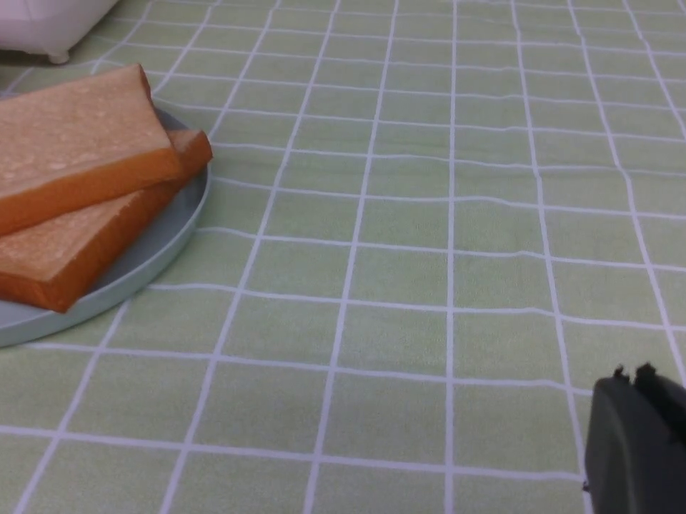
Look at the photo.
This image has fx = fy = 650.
So how far away from us is the surface at x=224, y=330 in this picture?
276 mm.
the surface at x=151, y=330 vs the surface at x=224, y=29, which is further away
The surface at x=224, y=29.
How far is the surface at x=92, y=190 from where the picture was taken?
281 mm.
In terms of distance to the camera, which is greater: the surface at x=359, y=411 or the surface at x=405, y=108?
The surface at x=405, y=108.
How far is the surface at x=101, y=325 from me, looking through this camera?
281 mm.
For the log: distance between the surface at x=359, y=411 and the surface at x=151, y=330?
97 mm.
